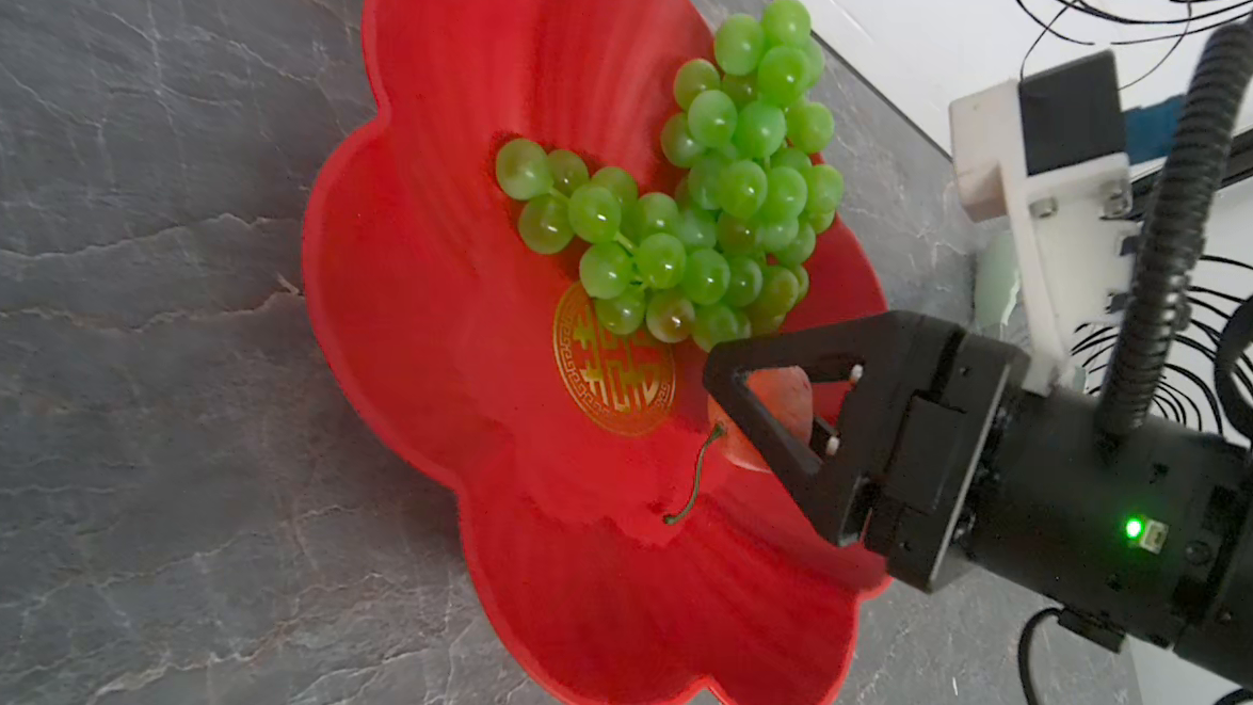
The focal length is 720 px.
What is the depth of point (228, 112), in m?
0.195
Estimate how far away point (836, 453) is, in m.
0.209
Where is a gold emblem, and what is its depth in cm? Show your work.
Position in the image: (616, 372)
Edge pixels: (553, 331), (670, 411)
Apparent size = √((670 - 553)² + (411 - 331)²) = 142 px
Actual size ≈ 5.6 cm
Depth = focal length × actual size / apparent size = 720 × 5.6 / 142 = 28.4 cm
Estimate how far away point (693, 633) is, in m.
0.230
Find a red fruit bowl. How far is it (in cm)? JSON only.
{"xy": [552, 417], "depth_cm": 24.5}
